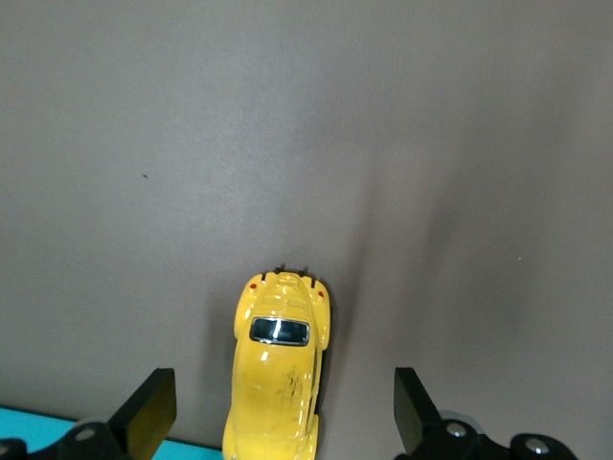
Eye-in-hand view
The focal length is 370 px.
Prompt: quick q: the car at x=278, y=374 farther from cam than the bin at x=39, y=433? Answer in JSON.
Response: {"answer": false}

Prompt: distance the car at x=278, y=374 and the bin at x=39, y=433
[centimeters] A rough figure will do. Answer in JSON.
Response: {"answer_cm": 14}

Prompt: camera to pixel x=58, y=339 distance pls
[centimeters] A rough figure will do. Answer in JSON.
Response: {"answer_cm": 20}

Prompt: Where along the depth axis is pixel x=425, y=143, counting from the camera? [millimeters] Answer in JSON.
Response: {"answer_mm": 185}

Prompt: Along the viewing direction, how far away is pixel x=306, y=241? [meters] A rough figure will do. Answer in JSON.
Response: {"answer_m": 0.19}

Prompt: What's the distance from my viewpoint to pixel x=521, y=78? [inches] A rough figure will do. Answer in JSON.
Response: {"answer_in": 7}

